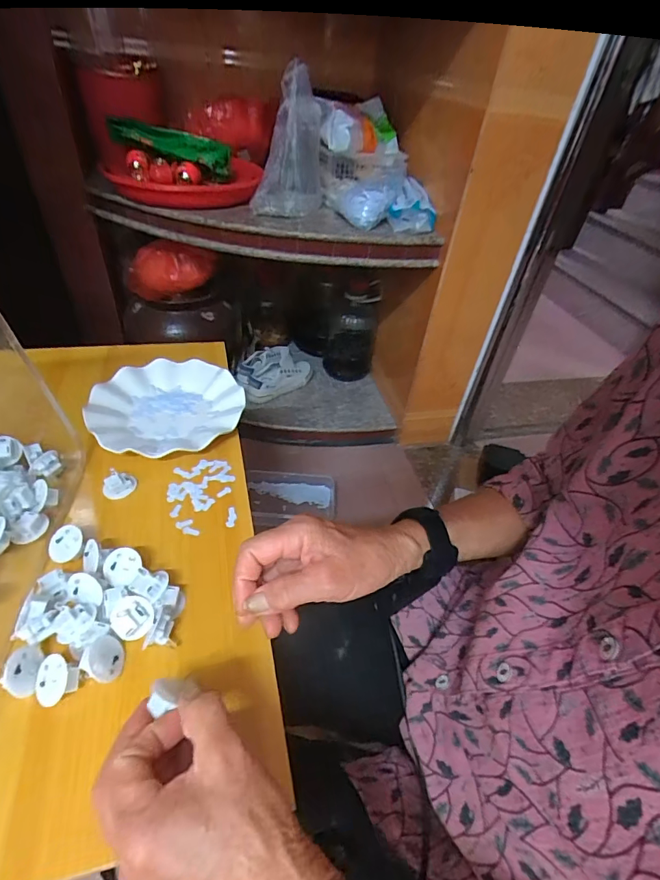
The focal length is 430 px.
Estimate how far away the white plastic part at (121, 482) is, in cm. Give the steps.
Endpoints: (102, 484), (137, 484)
Real span ~ 3.7 cm
Span in pixels = 137 - 102 = 35 px
Distance from the camera = focal length * real span / span in pixels = 430 * 3.7 / 35 = 45.5 cm
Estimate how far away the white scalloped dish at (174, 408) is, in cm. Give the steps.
Endpoints: (83, 407), (244, 407)
Real span ~ 20.6 cm
Span in pixels = 244 - 83 = 161 px
Distance from the camera = focal length * real span / span in pixels = 430 * 20.6 / 161 = 55.0 cm
